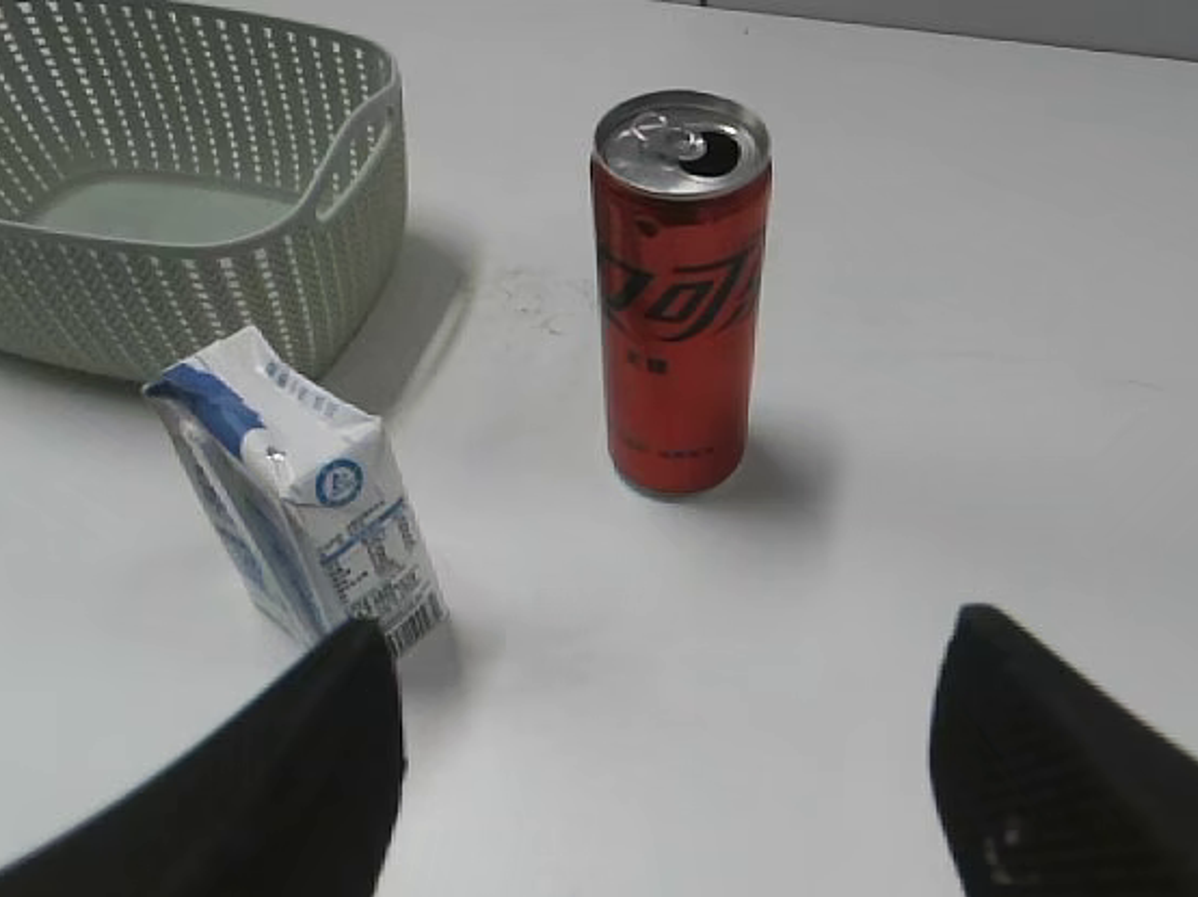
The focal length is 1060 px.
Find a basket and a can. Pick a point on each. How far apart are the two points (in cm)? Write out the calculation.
Basket: pixel (195, 163), depth ≈ 51.2 cm
Can: pixel (682, 156), depth ≈ 31.5 cm
Gap in the image plane ≈ 24.0 cm
Depth gap = 51.2 - 31.5 = 19.7 cm
Total distance = √(gap in the image plane² + depth gap²) = √(24.0² + 19.7²) = 31.0 cm
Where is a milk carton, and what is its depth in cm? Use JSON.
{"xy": [293, 470], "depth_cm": 28.3}
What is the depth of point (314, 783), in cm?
9.3
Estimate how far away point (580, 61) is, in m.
0.608
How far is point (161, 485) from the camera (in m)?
0.410
